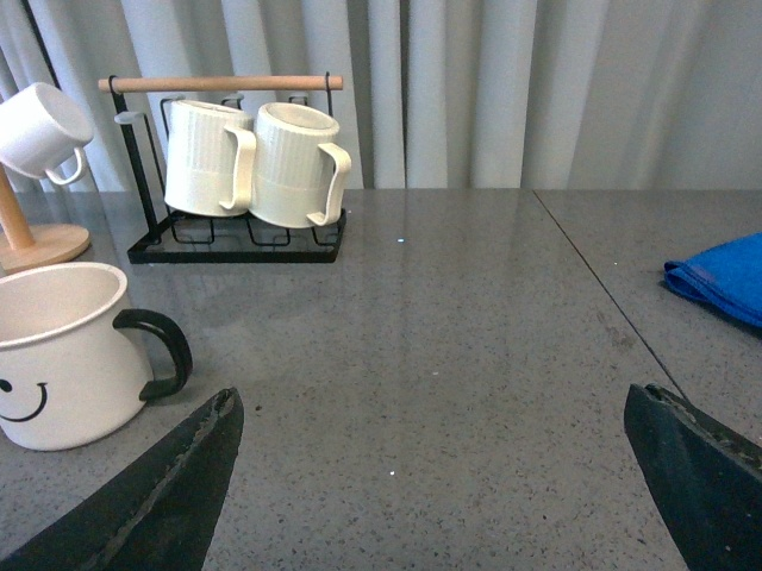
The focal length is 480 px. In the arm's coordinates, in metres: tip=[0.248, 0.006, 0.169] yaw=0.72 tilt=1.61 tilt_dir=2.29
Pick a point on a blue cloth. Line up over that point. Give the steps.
Blue cloth: at (720, 276)
Where the gripper would land: below the picture
Gap right in the picture ~ 0.276 m
Gap up in the picture ~ 0.285 m
Picture right, in the arm's axes = (cos(yaw), sin(yaw)) = (cos(0.72), sin(0.72)) = (0.752, 0.659)
Picture up, in the arm's axes = (-sin(yaw), cos(yaw)) = (-0.659, 0.752)
Move = gap right * picture right + gap up * picture up = 0.276 * (0.752, 0.659) + 0.285 * (-0.659, 0.752) = (0.020, 0.396) m
New position = tip + move = (0.248, 0.006) + (0.020, 0.396) = (0.268, 0.402) m
Distance to move = sqrt(0.020**2 + 0.396**2) = 0.397 m
Lined up before the move (within 0.02 m)? 0.397 >= 0.02, so no
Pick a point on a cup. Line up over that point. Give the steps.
Cup: at (75, 368)
Where the gripper would land: below the picture
Gap right in the picture ~ -0.183 m
Gap up in the picture ~ 0.134 m
Picture right, in the arm's axes = (cos(yaw), sin(yaw)) = (cos(0.72), sin(0.72)) = (0.752, 0.659)
Picture up, in the arm's axes = (-sin(yaw), cos(yaw)) = (-0.659, 0.752)
Move = gap right * picture right + gap up * picture up = -0.183 * (0.752, 0.659) + 0.134 * (-0.659, 0.752) = (-0.226, -0.020) m
New position = tip + move = (0.248, 0.006) + (-0.226, -0.020) = (0.022, -0.014) m
Distance to move = sqrt((-0.226)**2 + (-0.020)**2) = 0.227 m
Lined up before the move (within 0.02 m)? 0.227 >= 0.02, so no
